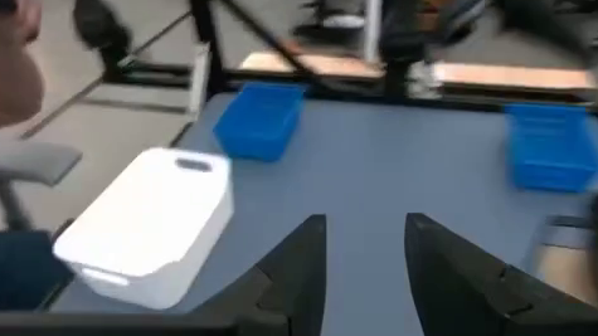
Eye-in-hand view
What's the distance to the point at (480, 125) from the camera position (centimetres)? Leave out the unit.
66.9
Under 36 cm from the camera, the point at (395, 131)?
no
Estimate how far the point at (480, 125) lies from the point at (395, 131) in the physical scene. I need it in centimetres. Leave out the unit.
14.3
